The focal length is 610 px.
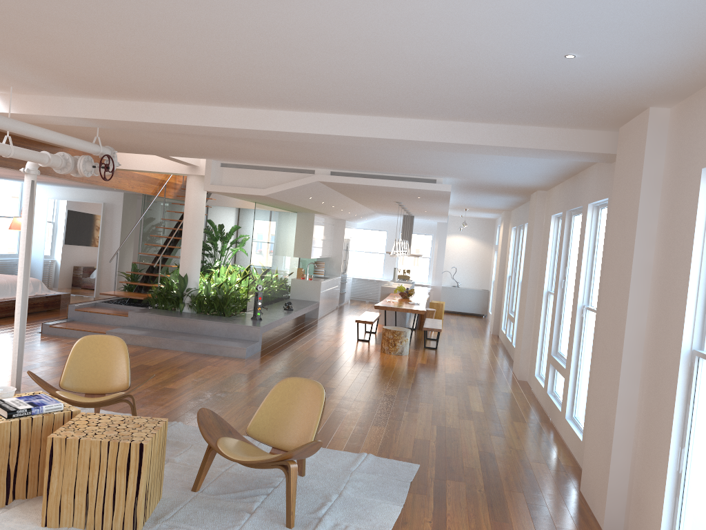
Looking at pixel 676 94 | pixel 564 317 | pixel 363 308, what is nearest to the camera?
pixel 676 94

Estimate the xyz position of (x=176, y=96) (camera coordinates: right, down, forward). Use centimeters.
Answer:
(-145, -137, 500)

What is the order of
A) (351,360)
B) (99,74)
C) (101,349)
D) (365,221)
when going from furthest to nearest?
(365,221)
(351,360)
(101,349)
(99,74)

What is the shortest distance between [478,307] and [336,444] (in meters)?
12.1

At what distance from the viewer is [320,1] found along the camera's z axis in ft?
8.82

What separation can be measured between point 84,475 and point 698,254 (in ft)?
11.9

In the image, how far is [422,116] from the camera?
486 cm

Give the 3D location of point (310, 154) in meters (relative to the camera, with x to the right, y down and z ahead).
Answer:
(-0.49, -1.27, 7.03)

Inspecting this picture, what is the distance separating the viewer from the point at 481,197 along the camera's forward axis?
1058cm

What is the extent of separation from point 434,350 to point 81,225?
8.27m

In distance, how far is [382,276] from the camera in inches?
720

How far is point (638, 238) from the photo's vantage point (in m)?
3.98

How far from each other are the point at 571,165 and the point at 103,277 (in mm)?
10773

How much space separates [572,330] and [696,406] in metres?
2.85

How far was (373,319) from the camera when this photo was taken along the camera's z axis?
435 inches

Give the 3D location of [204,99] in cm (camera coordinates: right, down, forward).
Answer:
(-122, -135, 500)

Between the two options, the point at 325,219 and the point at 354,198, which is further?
the point at 325,219

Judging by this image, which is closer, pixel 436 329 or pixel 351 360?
pixel 351 360

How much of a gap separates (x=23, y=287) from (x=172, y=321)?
3.38 metres

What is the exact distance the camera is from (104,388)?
5161 millimetres

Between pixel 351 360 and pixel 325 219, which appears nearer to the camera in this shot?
pixel 351 360

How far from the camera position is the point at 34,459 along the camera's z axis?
3.73 m

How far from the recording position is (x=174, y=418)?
558 centimetres
